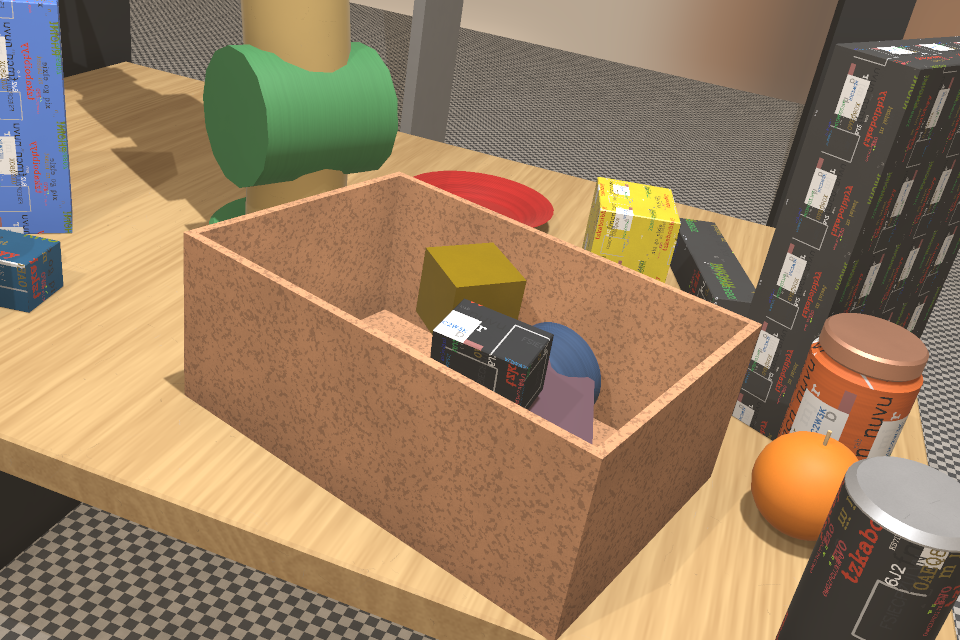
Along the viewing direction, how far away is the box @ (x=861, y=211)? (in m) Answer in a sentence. From the lens, the box @ (x=861, y=211) is about 0.589 m away.
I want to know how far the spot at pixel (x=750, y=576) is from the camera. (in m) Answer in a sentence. In this image, the depth of the spot at pixel (x=750, y=576) is roughly 0.546 m.
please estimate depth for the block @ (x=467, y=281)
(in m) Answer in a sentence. The distance from the camera to the block @ (x=467, y=281) comes out to 0.576 m.
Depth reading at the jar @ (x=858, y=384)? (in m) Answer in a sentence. The estimated depth of the jar @ (x=858, y=384) from the camera is 0.577 m.
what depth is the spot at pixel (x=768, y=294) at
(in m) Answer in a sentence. The spot at pixel (x=768, y=294) appears at a camera distance of 0.652 m.
